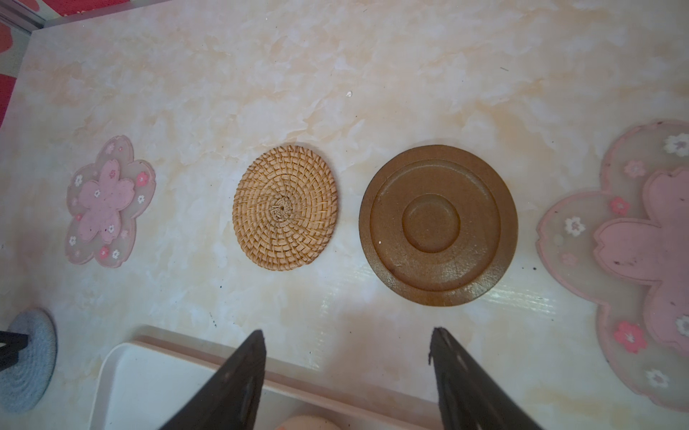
[request] Which is closer to the robot gripper's fingertips: the pink flower coaster at pixel (111, 189), or the woven rattan coaster at pixel (285, 197)?
A. the woven rattan coaster
B. the pink flower coaster
[reply] A
[request] which direction does the woven rattan coaster at pixel (285, 197) need to be dragged to reach the brown coaster at pixel (439, 212), right or left?
A. left
B. right
[reply] B
[request] To reach where the brown coaster at pixel (439, 212) sits, must the pink flower coaster at pixel (111, 189) move closer to the camera or farther from the camera?
A. farther
B. closer
[reply] B
